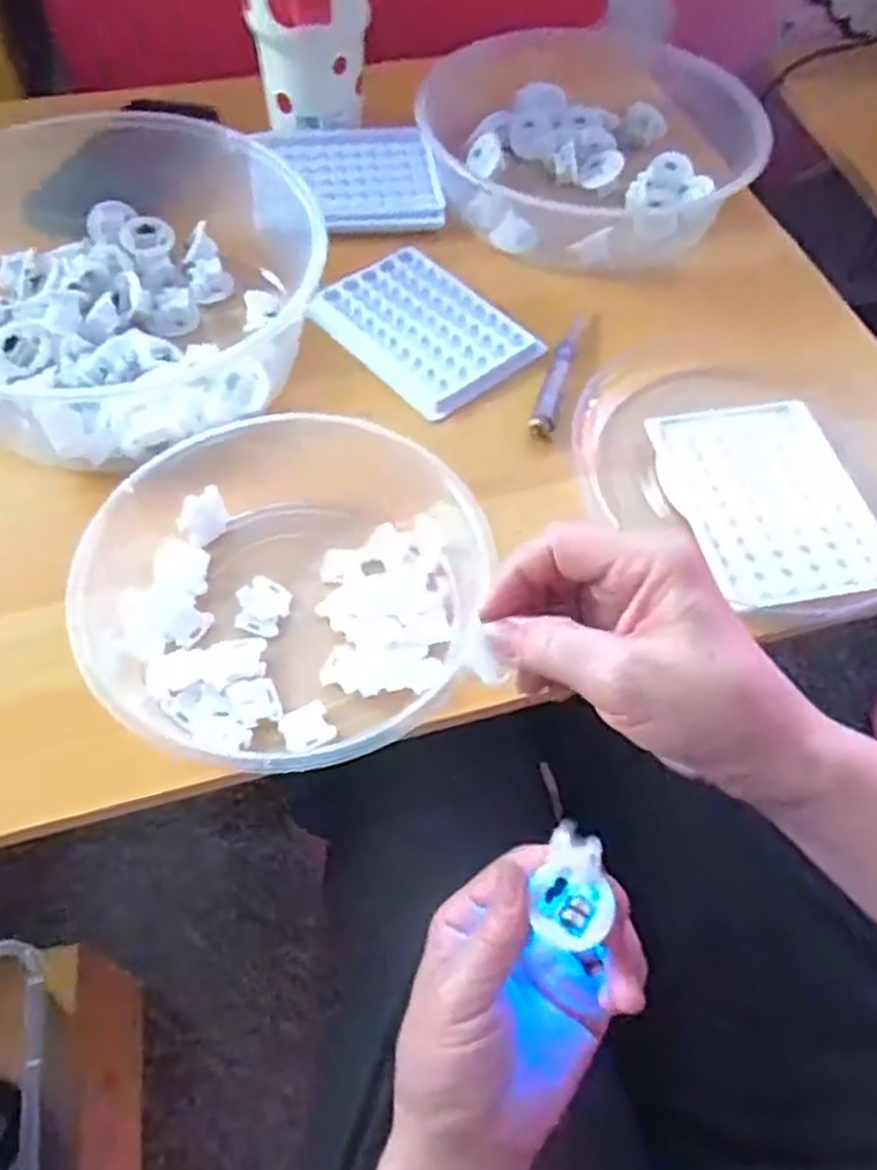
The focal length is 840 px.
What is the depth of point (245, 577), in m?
0.39
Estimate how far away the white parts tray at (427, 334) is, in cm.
52.9
